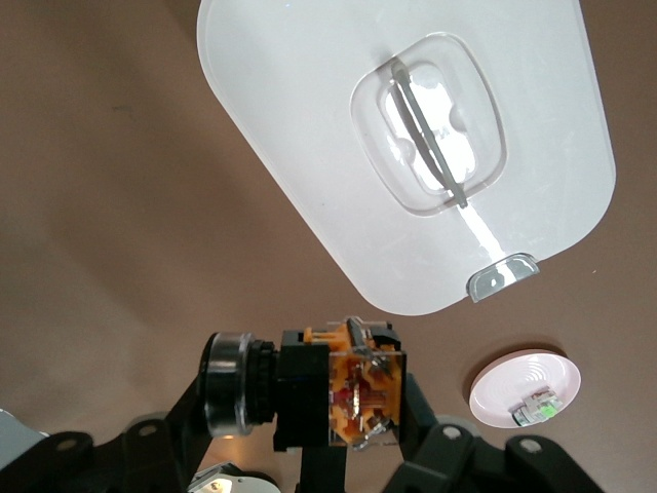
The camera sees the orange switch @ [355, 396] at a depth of 127mm.
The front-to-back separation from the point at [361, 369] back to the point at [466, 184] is 191mm.
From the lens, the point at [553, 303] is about 583mm away.
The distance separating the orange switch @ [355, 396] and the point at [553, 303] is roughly 558mm.
